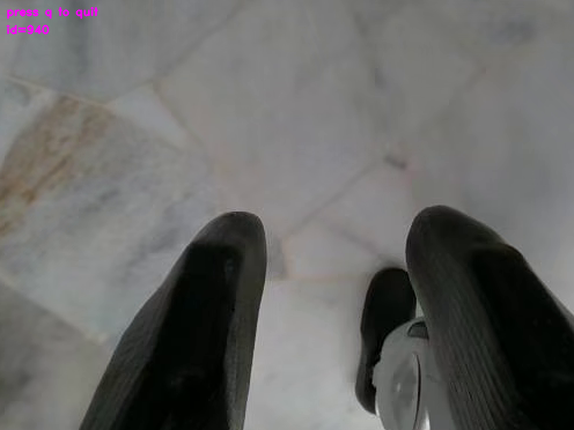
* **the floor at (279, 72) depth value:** 71.3 cm.
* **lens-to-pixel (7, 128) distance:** 78.4 cm.
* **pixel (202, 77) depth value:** 73.0 cm.
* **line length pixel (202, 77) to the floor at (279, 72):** 12.1 cm.
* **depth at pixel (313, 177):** 70.4 cm.
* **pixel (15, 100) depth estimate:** 78.5 cm.
